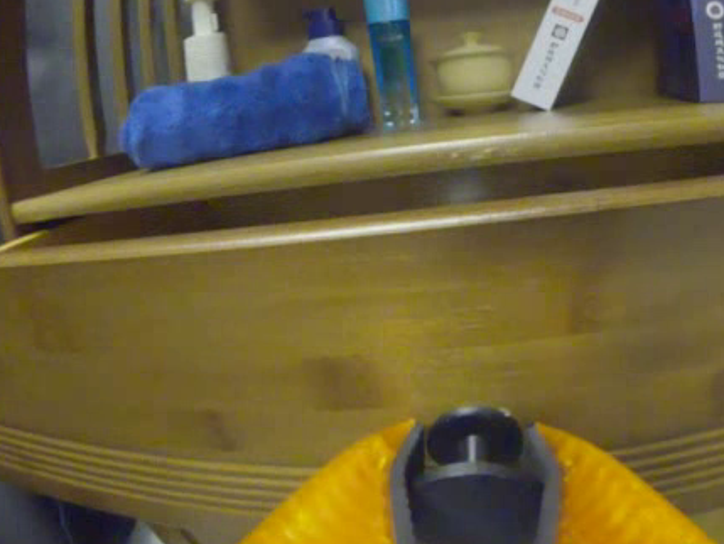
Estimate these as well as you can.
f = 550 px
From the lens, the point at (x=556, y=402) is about 16.7 cm away.
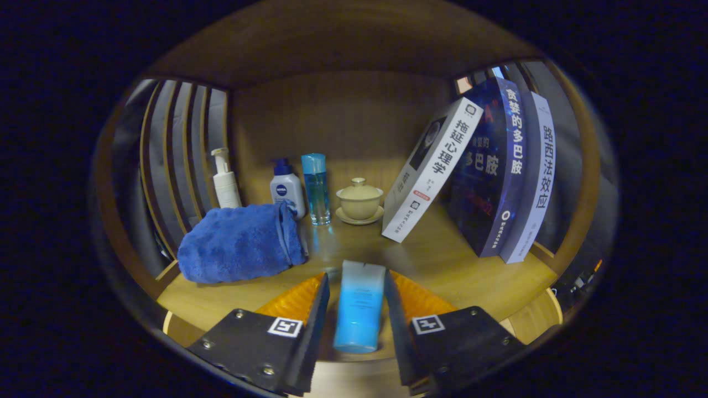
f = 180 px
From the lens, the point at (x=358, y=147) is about 34.8 cm away.
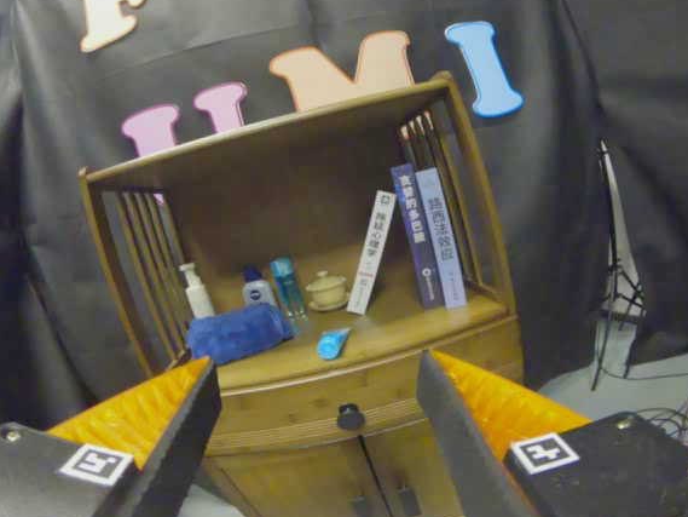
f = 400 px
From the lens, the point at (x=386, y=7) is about 80.6 cm away.
